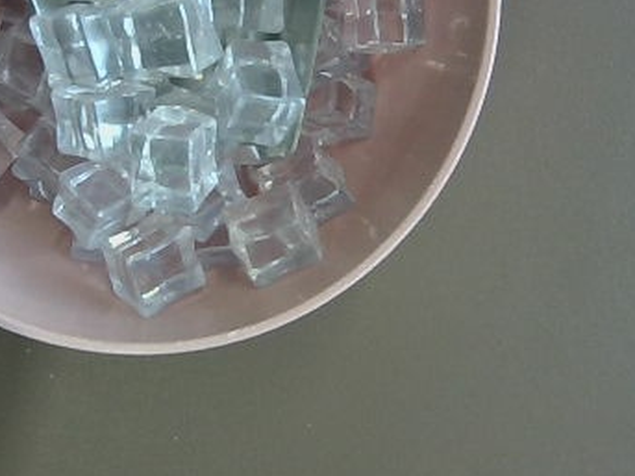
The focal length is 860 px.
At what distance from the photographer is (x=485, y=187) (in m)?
0.35

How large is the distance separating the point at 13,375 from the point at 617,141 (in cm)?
25.9

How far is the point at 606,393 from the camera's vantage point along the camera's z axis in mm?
371

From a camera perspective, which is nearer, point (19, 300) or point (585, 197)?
point (19, 300)

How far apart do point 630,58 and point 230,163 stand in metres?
0.17

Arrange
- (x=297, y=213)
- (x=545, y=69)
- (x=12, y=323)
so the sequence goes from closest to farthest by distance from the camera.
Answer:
1. (x=12, y=323)
2. (x=297, y=213)
3. (x=545, y=69)

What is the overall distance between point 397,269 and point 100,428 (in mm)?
138

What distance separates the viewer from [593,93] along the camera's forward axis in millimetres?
343

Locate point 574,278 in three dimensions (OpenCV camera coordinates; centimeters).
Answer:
(10.2, 1.6, 35.9)

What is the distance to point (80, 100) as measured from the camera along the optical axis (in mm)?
245

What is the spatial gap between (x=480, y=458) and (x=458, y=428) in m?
0.02

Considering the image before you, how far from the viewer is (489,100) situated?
33.9 centimetres

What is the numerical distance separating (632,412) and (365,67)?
0.616 feet

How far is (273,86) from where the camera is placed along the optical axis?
0.24 metres

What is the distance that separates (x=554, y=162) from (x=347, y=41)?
4.42 inches

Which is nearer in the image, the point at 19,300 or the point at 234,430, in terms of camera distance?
the point at 19,300

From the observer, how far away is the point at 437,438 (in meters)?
0.37

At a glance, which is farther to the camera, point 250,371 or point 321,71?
point 250,371

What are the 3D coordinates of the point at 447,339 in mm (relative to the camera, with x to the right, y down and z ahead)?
(52, 41, 360)

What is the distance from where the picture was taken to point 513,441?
37.2 cm

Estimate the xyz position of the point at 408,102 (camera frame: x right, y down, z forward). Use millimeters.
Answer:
(30, -44, 282)

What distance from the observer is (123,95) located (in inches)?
9.61

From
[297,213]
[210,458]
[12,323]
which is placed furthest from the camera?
[210,458]
